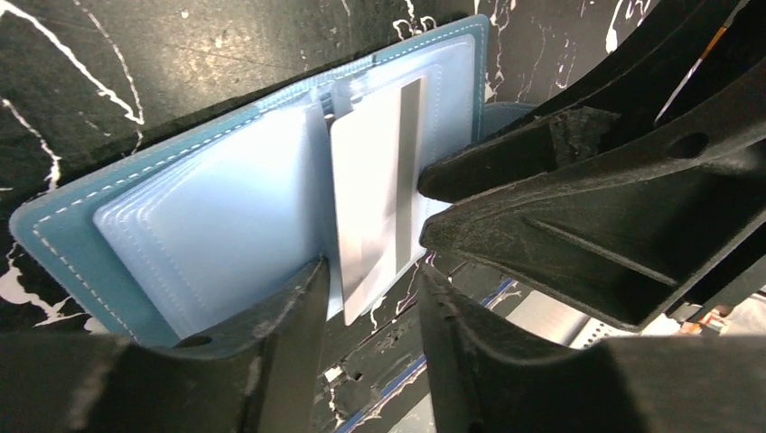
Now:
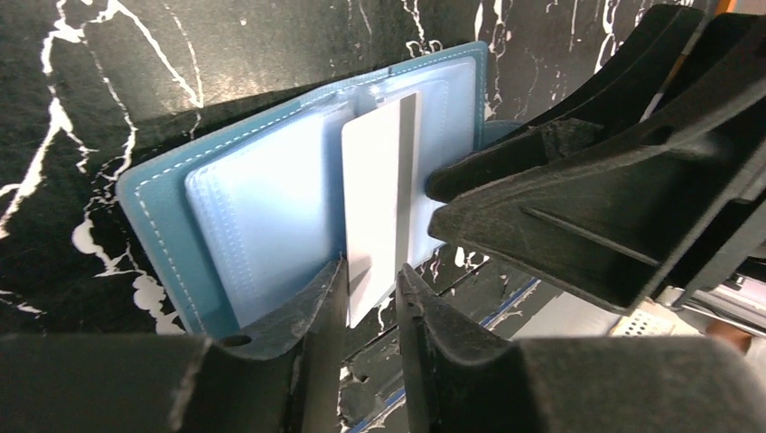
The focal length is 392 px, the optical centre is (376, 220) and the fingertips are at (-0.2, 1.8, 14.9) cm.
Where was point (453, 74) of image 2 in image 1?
[448, 56]
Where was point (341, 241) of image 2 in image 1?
[328, 242]
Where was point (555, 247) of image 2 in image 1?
[561, 258]
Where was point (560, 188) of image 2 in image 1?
[569, 199]
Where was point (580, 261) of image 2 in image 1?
[587, 271]
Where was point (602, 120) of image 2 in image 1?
[619, 108]
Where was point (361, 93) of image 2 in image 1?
[338, 90]
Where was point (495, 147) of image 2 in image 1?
[496, 140]
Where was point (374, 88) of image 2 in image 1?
[354, 84]
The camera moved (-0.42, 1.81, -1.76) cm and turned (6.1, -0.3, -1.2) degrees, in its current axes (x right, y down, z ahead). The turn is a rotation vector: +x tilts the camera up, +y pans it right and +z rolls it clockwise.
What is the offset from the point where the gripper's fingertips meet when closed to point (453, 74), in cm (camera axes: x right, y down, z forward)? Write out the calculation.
In image 1: (448, 56)
Lens distortion: small
Without the rotation = (448, 56) rotated by (-6.1, 0.3, 1.2) degrees = (450, 104)
Parallax in y = 104 − 74 = 30 px
Pixels from centre = 104 − 220 = -116 px
Depth = (focal length × move down − pixels from centre × move ahead) ÷ parallax = (392 × 1.81 − (-116) × (-1.76)) ÷ 30 = (709.52 − 204.16) ÷ 30 = 505.36 ÷ 30 = 16.8 cm
Right of the camera = (x − centre x) × depth ÷ focal length = (453 − 376) × 16.8 ÷ 392 = 3.3 cm
Down from the camera = (y − centre y) × depth ÷ focal length = (74 − 220) × 16.8 ÷ 392 = -6.3 cm
From the fingertips = (right, down, depth) − fingertips = (3.3, -6.3, 16.8) − (-0.2, 1.8, 14.9) = (3.5, -8.1, 1.9) cm
Would closing now pinch that exact spot? no
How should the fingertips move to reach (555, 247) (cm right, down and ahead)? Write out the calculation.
In image 1: (561, 258)
Lens distortion: small
Without the rotation = (561, 258) rotated by (-6.1, 0.3, 1.2) degrees = (565, 305)
Parallax in y = 305 − 247 = 58 px
Pixels from centre = 305 − 220 = 85 px
Depth = (focal length × move down − pixels from centre × move ahead) ÷ parallax = (392 × 1.81 − 85 × (-1.76)) ÷ 58 = (709.52 − (-149.6)) ÷ 58 = 859.12 ÷ 58 = 14.8 cm
Right of the camera = (x − centre x) × depth ÷ focal length = (555 − 376) × 14.8 ÷ 392 = 6.8 cm
Down from the camera = (y − centre y) × depth ÷ focal length = (247 − 220) × 14.8 ÷ 392 = 1.0 cm
From the fingertips = (right, down, depth) − fingertips = (6.8, 1.0, 14.8) − (-0.2, 1.8, 14.9) = (7.0, -0.8, -0.1) cm
Would closing now pinch that exact spot? no
